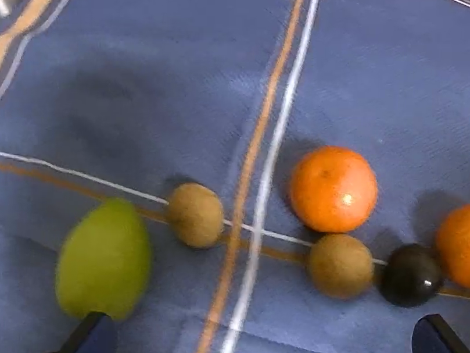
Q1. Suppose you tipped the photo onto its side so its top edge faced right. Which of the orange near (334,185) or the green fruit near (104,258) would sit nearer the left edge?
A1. The green fruit

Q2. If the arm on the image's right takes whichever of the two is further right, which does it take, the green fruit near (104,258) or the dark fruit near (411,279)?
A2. The dark fruit

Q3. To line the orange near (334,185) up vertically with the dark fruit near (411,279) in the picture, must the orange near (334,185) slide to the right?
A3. Yes

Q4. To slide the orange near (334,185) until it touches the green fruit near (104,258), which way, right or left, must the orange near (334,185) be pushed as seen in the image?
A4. Left

